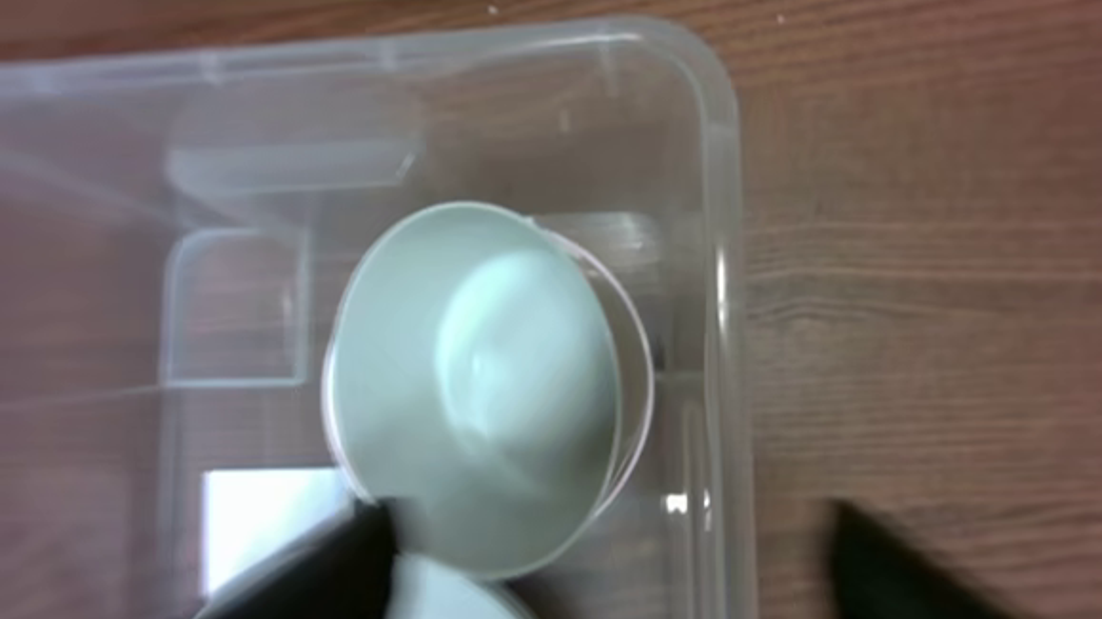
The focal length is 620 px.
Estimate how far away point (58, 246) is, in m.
0.307
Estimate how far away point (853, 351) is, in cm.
26.6
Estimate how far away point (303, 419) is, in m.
0.284
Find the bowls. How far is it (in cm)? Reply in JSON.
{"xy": [486, 376], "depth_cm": 25.5}
